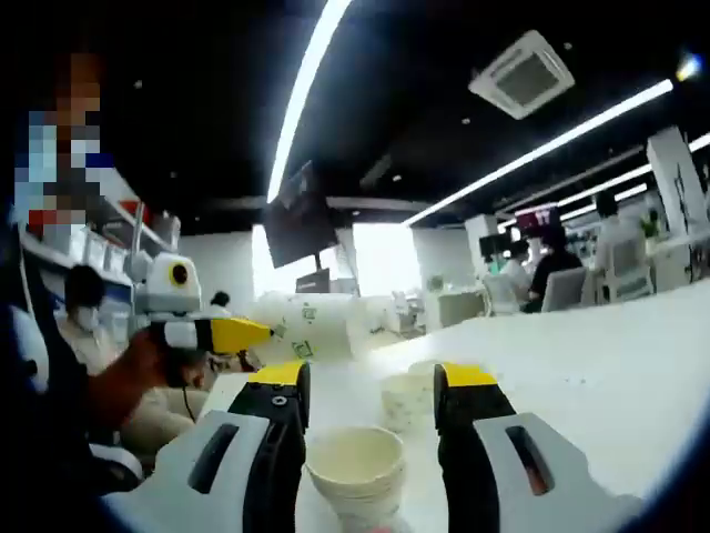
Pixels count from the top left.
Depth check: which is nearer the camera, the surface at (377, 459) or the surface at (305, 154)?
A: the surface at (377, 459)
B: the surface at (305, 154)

A

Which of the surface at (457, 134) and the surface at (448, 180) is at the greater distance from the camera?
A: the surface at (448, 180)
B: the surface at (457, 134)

A

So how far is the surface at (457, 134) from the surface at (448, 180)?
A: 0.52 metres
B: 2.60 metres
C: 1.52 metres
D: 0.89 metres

C

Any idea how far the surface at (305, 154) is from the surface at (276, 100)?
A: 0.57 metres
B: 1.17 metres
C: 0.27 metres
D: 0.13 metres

B

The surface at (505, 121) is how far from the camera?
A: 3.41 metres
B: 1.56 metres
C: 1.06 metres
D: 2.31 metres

D

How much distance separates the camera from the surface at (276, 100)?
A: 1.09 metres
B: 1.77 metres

B

